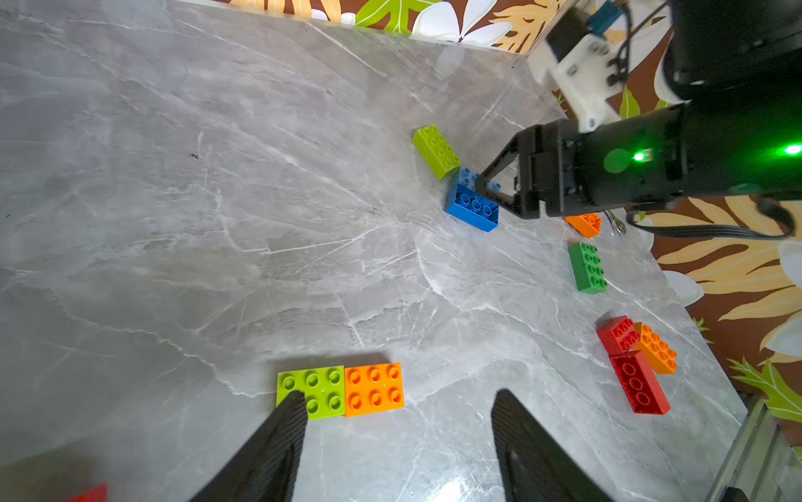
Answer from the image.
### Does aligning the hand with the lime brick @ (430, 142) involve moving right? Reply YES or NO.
YES

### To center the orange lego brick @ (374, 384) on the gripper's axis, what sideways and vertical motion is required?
It's 0.019 metres left and 0.103 metres down.

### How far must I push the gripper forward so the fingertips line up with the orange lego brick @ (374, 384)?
It's 0.091 metres.

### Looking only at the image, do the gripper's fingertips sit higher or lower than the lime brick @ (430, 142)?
The gripper's fingertips are lower in the image.

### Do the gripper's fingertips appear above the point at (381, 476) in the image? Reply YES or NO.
YES.

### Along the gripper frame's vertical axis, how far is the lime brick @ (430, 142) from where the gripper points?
It's 0.039 metres up in the gripper's frame.

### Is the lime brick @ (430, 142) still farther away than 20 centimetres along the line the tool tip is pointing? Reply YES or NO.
YES

